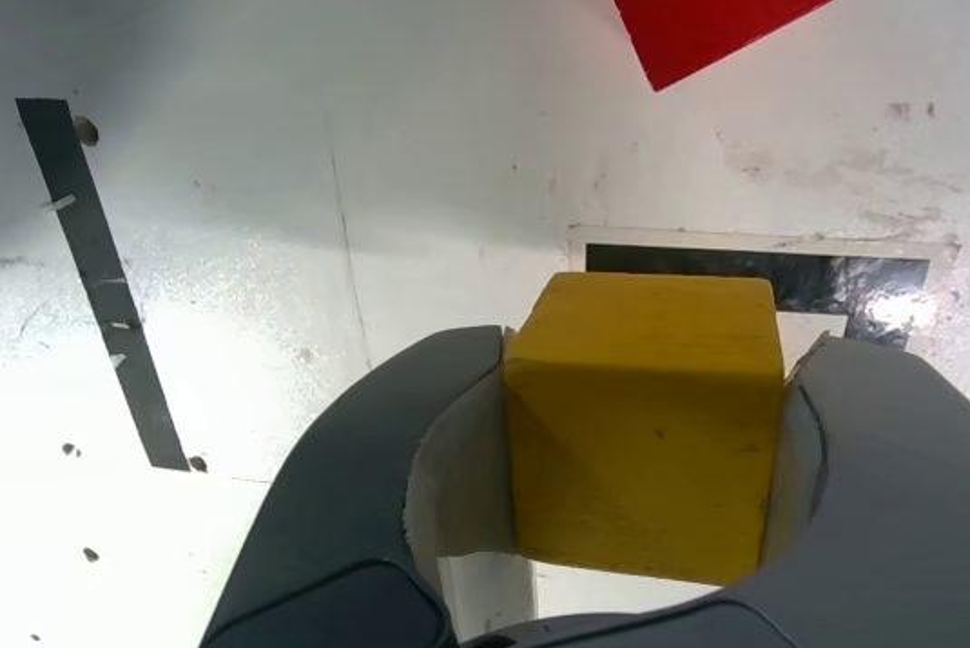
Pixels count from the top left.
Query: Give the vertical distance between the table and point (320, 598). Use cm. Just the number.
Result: 16.5
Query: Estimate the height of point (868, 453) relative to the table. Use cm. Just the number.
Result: 14.0
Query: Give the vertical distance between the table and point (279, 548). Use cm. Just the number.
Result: 15.9
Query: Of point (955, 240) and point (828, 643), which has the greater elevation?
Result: point (828, 643)
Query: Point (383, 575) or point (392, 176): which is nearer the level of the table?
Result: point (392, 176)
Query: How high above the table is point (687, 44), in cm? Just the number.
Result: 4.0
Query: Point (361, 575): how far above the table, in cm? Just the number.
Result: 16.2
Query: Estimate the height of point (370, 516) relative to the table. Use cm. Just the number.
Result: 15.4
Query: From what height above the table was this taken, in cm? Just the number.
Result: 21.1
